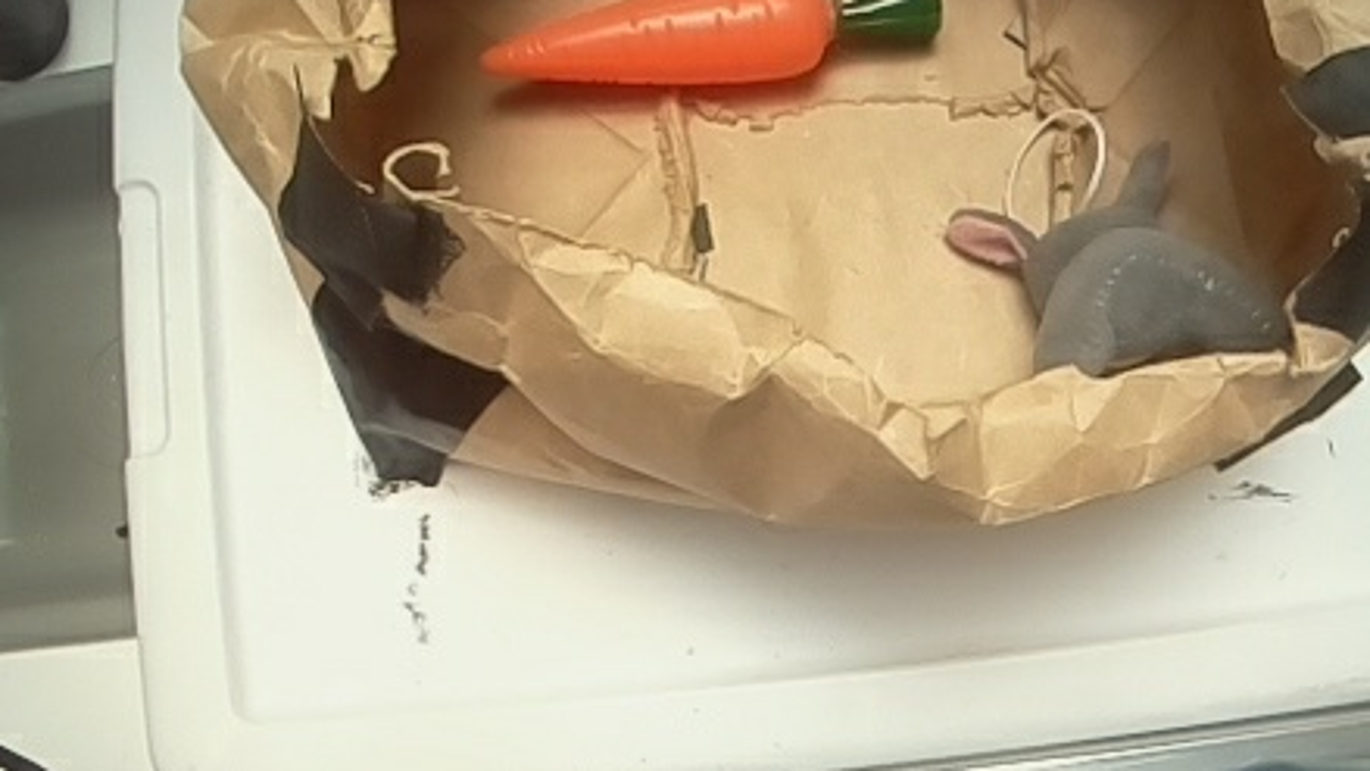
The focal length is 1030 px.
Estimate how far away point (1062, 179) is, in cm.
30.2
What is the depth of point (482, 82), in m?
0.308
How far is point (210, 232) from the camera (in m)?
0.302
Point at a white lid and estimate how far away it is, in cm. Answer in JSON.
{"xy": [853, 641], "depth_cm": 29.6}
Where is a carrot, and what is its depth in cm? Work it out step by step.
Pixel: (694, 26)
Opposite edges: (496, 45), (942, 17)
Span in the image = sqrt((942 - 496)^2 + (45 - 17)^2) = 447 px
Physical span: about 12.8 cm
Depth = focal length * physical span / span in the image = 1030 * 12.8 / 447 = 29.5 cm
